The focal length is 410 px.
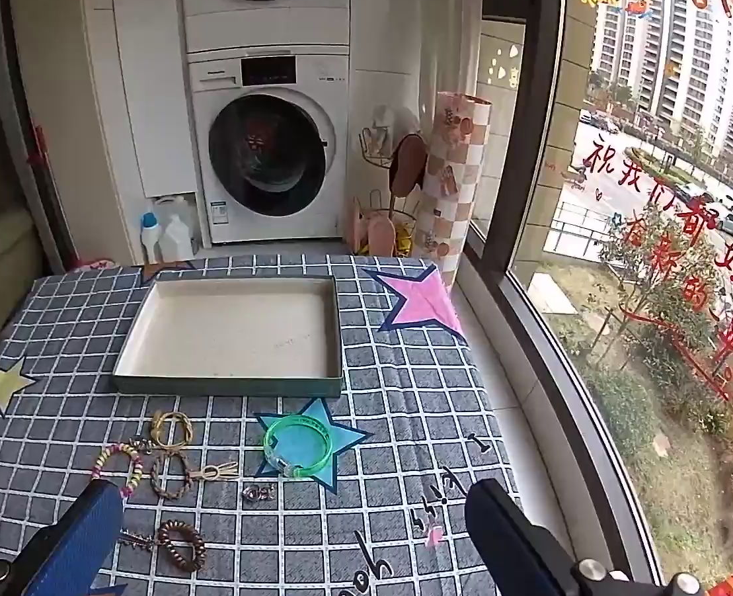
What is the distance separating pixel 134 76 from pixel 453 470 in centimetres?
162.5

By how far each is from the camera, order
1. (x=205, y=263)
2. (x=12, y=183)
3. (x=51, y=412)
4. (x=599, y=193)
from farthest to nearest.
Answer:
(x=12, y=183) > (x=599, y=193) > (x=205, y=263) > (x=51, y=412)

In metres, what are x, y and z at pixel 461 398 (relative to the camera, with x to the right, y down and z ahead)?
(0.125, 0.125, 0.508)

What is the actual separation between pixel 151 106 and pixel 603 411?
1.847 meters

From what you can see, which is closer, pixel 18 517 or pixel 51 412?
pixel 18 517

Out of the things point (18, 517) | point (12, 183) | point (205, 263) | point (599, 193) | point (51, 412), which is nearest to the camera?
point (18, 517)

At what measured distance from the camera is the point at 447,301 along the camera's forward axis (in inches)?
26.59

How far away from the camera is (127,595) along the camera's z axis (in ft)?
0.839

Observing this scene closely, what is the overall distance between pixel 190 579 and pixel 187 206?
160.7 centimetres

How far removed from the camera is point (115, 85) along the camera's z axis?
44.92 inches

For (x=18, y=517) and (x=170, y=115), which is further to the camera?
(x=170, y=115)

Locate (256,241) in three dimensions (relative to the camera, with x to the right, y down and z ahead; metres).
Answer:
(-0.485, -0.265, 1.781)

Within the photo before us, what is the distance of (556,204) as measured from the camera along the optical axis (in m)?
1.164

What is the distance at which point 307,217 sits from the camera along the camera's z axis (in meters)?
1.731

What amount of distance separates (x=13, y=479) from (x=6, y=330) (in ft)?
3.998

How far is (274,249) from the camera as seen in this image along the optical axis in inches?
69.30

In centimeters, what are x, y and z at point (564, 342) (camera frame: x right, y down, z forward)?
(63.4, 11.4, 118.4)

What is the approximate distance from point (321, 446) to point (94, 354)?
1.197 feet

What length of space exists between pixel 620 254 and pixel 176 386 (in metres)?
1.036

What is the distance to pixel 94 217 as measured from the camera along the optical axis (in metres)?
1.195

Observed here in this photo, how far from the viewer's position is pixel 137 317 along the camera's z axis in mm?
521

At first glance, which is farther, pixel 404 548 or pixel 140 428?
pixel 140 428

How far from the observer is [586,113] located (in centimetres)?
93.9
